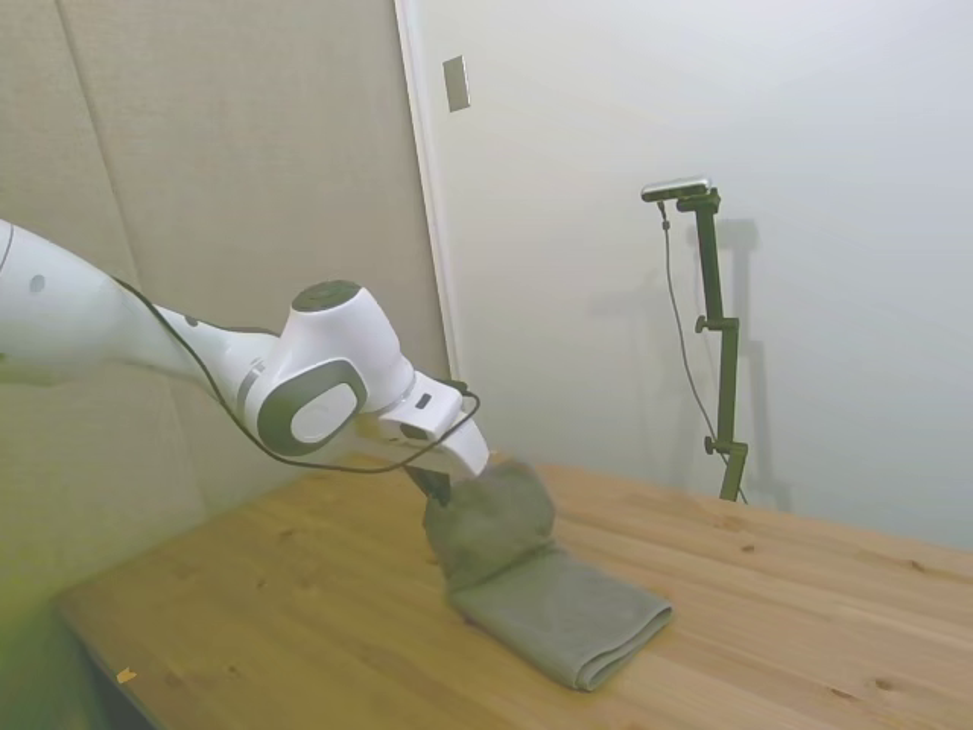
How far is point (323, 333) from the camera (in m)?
0.568
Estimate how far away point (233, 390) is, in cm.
59.0
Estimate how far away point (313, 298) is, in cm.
58.1
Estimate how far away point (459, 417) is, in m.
0.664
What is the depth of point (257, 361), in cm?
59.0
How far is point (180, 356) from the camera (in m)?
0.584
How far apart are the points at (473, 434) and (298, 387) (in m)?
0.207
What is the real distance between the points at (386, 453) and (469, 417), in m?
0.137
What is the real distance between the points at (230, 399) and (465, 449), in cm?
25.0
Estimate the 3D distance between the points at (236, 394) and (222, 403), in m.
0.048
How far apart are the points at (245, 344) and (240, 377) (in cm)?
5.1
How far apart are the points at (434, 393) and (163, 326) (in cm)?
27.4
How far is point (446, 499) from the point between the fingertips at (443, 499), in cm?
1.3
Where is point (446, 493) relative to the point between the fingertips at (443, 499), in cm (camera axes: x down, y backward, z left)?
-1.2, 1.6, -0.5
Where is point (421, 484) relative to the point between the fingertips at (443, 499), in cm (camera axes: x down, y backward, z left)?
-2.6, 2.8, 2.6
